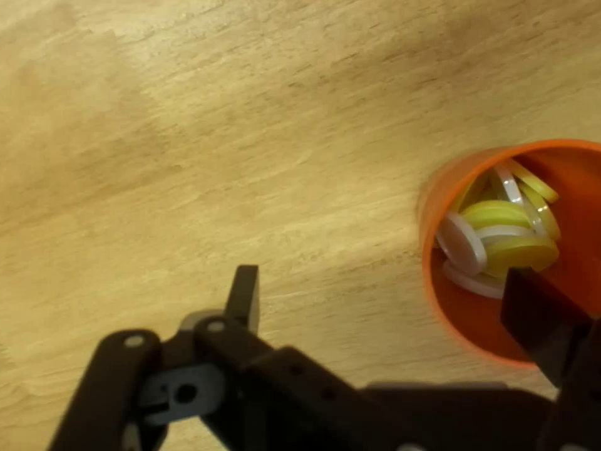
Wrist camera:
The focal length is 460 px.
* **the point at (497, 198) compared to the point at (393, 379), nearer:** point at (497, 198)
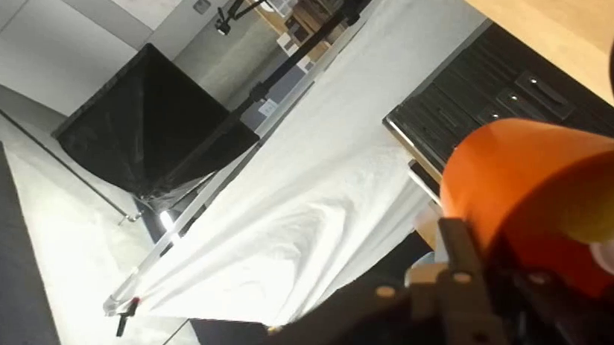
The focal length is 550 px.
* **the point at (205, 214) compared to the yellow disc at (606, 206), nearer:** yellow disc at (606, 206)
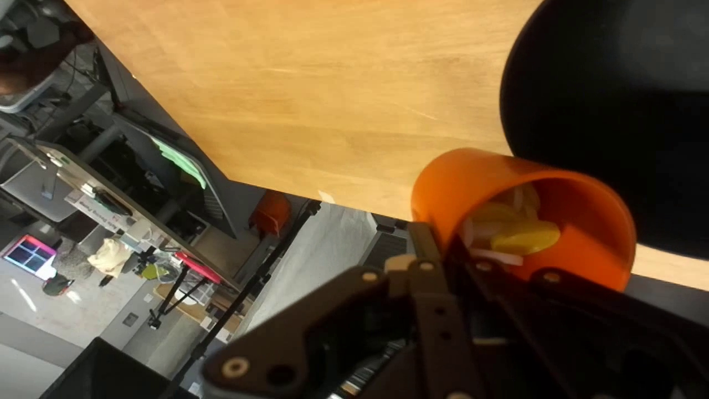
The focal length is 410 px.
* **the point at (544, 348) compared to the content at (523, 238), nearer:** point at (544, 348)
